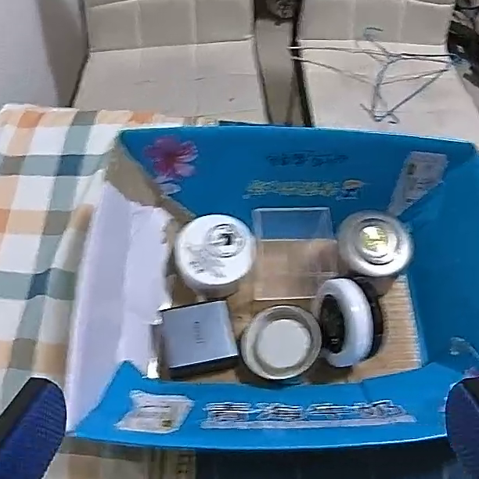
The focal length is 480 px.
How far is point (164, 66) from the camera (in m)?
1.026
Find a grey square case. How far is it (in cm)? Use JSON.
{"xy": [197, 335], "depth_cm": 38.5}
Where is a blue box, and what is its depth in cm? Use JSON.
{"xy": [466, 251], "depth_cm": 39.5}
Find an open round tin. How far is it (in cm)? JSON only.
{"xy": [282, 343], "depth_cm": 39.1}
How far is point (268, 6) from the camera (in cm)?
176.5
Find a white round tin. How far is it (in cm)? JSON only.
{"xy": [215, 251], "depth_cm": 41.4}
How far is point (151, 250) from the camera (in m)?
0.426
